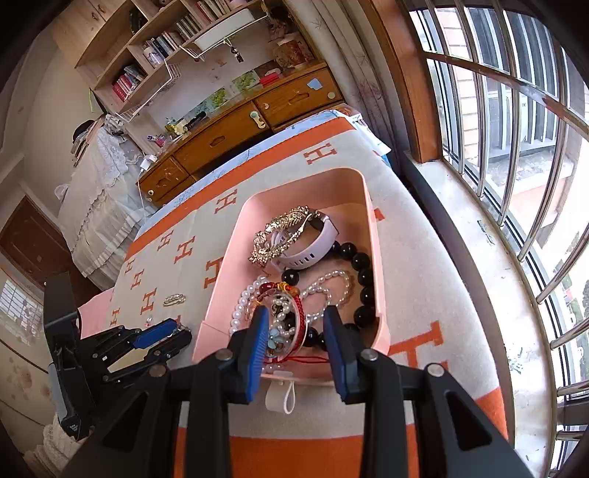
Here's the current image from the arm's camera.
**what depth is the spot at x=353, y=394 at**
Maybe 6.4 centimeters.

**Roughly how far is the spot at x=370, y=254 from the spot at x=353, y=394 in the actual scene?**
They're about 12.8 centimeters apart.

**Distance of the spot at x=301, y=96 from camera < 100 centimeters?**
Yes

